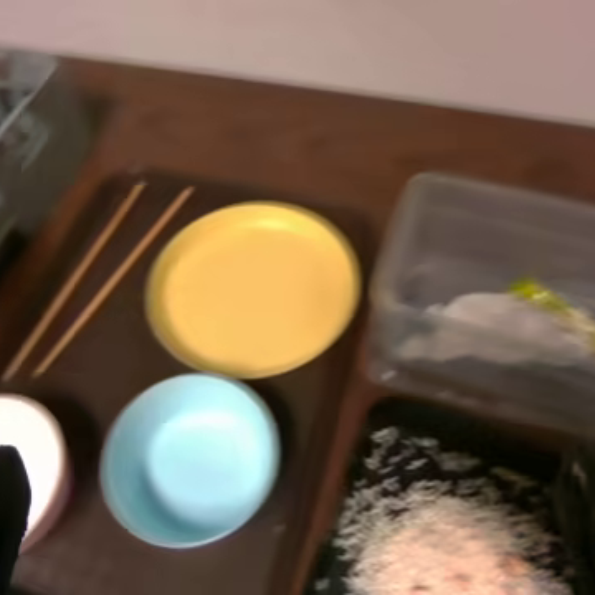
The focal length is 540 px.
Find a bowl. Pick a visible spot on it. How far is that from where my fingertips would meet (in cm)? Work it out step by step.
Where the fingertips would meet: at (280, 492), depth ≈ 9.5 cm
Bowl: at (189, 471), depth ≈ 40.5 cm
Ahead = object depth - fingertip depth = 40.5 - 9.5 = 31.0 cm
Right of the fingertips ≈ -6.9 cm
Down from the fingertips ≈ 9.9 cm
Straight-line distance = √(ahead² + right² + down²) = √(31.0² + (-6.9)² + 9.9²) = 33.3 cm
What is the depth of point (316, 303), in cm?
48.1
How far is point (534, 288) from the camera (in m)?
0.47
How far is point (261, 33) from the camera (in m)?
0.62
